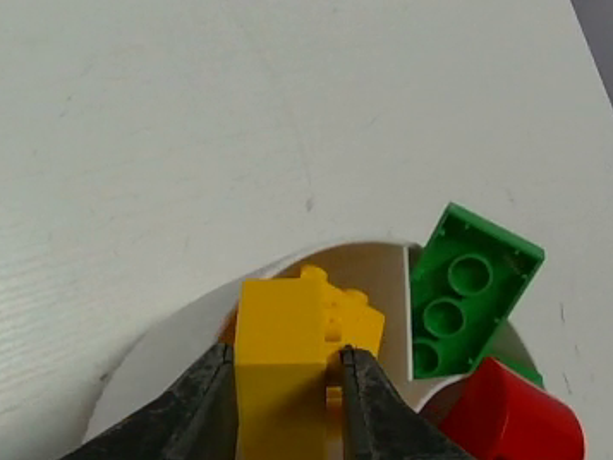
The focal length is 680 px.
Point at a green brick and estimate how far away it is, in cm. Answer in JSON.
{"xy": [474, 268], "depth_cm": 20.0}
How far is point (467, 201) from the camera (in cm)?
38.1
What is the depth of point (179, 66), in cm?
28.4
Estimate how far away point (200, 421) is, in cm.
9.9
